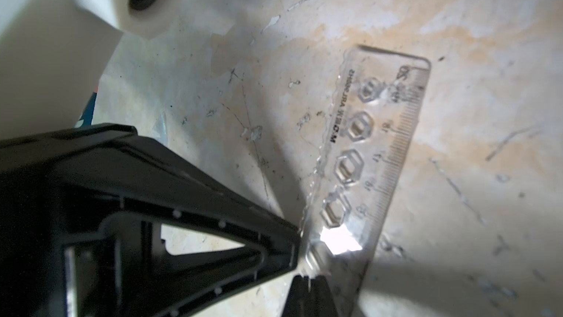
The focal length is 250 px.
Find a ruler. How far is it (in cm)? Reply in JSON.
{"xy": [383, 78], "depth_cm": 8.8}
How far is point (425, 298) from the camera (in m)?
0.077
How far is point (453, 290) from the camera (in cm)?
7.2
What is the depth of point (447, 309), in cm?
7.3
